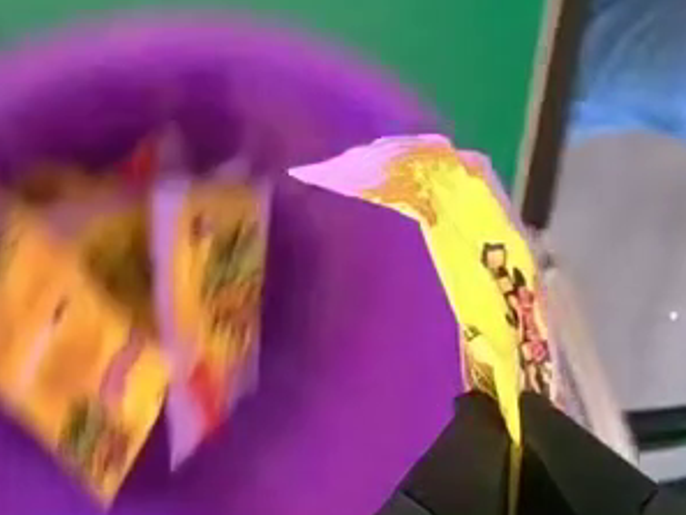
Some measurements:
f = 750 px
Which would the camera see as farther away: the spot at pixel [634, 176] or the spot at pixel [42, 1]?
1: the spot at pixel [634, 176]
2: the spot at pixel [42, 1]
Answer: 1
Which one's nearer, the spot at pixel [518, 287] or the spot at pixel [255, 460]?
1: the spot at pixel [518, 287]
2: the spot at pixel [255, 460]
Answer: 1
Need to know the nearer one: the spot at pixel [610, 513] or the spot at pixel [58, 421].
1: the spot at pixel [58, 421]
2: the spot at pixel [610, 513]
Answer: 2
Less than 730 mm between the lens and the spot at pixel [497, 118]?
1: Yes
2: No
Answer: 1
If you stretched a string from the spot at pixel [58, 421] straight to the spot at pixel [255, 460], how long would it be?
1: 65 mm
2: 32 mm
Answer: 1
